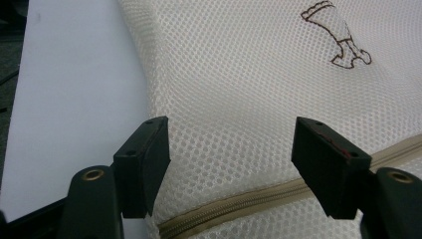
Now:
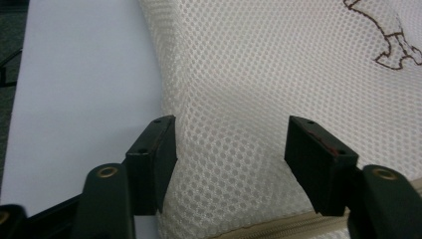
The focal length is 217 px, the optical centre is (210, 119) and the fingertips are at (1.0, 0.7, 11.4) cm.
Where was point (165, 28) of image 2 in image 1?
[147, 36]
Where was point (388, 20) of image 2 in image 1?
[338, 29]
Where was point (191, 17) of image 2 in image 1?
[169, 27]
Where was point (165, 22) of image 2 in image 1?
[147, 31]
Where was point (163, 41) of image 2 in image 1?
[146, 47]
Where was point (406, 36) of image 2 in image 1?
[355, 41]
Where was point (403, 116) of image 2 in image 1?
[356, 104]
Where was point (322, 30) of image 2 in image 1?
[285, 38]
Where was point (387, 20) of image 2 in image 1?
[337, 29]
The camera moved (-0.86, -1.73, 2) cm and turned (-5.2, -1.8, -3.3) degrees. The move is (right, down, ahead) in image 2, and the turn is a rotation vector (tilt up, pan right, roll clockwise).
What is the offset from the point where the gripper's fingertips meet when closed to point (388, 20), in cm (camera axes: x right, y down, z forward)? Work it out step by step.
Same point in image 1: (338, 29)
Lens distortion: small
With the camera's turn undone = (338, 29) rotated by (5.2, 1.8, 3.3) degrees = (359, 11)
Shift in x = 359 - 388 = -29 px
Pixels from centre = 359 - 210 = 149 px
Depth = (focal length * move right - pixels from centre * move ahead) / shift = (217 * (-0.86) - 149 * 2) / (-29) = (-186.62 - 298) / (-29) = -484.62 / (-29) = 16.7 cm
Right of the camera = (x - centre x) * depth / focal length = (388 - 210) * 16.7 / 217 = 13.7 cm
Down from the camera = (y - centre y) * depth / focal length = (20 - 119) * 16.7 / 217 = -7.6 cm
From the fingertips = (right, down, depth) - fingertips = (13.7, -7.6, 16.7) - (1.0, 0.7, 11.4) = (12.7, -8.3, 5.3) cm
Would closing now pinch that exact spot? no
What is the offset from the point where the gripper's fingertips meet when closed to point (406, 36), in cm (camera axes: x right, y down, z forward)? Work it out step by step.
Same point in image 1: (355, 41)
Lens distortion: small
With the camera's turn undone = (355, 41) rotated by (5.2, 1.8, 3.3) degrees = (376, 25)
Shift in x = 376 - 406 = -30 px
Pixels from centre = 376 - 210 = 166 px
Depth = (focal length * move right - pixels from centre * move ahead) / shift = (217 * (-0.86) - 166 * 2) / (-30) = (-186.62 - 332) / (-30) = -518.62 / (-30) = 17.3 cm
Right of the camera ~ 15.8 cm
Down from the camera ~ -6.7 cm
From the fingertips = (right, down, depth) - fingertips = (15.8, -6.7, 17.3) - (1.0, 0.7, 11.4) = (14.8, -7.4, 5.9) cm
Would closing now pinch that exact spot? no
